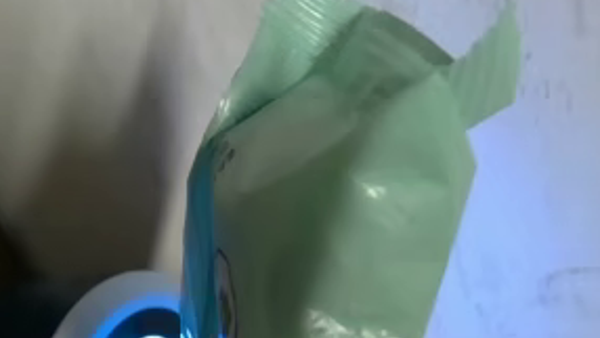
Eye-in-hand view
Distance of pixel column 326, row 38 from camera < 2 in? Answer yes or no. no
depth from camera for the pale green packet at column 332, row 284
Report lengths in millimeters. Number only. 68
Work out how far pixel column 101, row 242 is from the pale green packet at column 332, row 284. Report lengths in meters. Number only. 0.172
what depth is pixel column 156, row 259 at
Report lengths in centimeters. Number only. 22.3
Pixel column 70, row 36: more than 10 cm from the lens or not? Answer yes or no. yes
